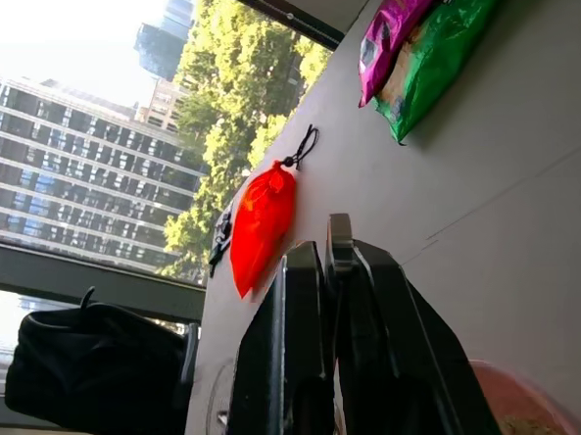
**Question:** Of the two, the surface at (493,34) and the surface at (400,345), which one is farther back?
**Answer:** the surface at (493,34)

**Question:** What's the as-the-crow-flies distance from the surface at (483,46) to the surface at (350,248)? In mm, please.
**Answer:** approx. 299 mm

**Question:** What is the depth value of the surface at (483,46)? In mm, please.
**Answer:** approx. 303 mm

